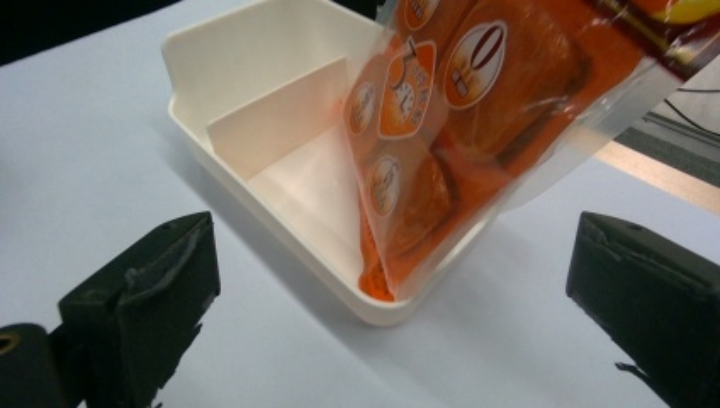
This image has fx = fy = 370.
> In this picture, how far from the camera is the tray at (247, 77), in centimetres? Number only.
30.2
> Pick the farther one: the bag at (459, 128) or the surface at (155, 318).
bag at (459, 128)
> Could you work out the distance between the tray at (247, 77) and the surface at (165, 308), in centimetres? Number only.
27.0
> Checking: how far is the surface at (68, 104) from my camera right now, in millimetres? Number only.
347
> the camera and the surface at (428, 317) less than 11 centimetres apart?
No.
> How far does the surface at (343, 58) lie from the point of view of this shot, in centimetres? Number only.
28.7
